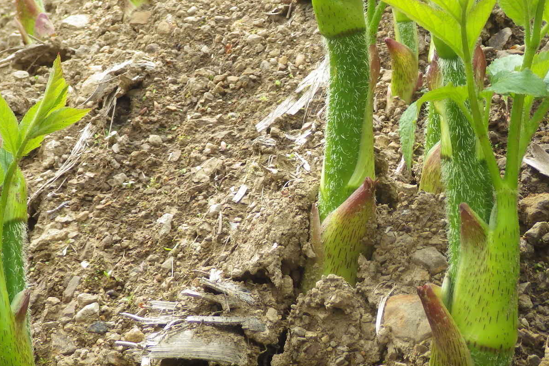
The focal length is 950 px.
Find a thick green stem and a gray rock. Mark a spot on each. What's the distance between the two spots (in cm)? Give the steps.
Thick green stem: pixel (460, 165), depth ≈ 47.5 cm
Gray rock: pixel (406, 318), depth ≈ 50.6 cm
Difference across the image ≈ 8.8 cm
Depth difference = 50.6 - 47.5 = 3.1 cm
Straight-line distance = sqrt(difference across the image^2 + depth difference^2) = sqrt(8.8^2 + 3.1^2) = 9.3 cm
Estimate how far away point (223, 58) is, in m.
0.768
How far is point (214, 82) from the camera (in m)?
0.748
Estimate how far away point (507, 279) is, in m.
0.453
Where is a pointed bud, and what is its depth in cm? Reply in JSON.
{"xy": [344, 235], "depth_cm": 53.1}
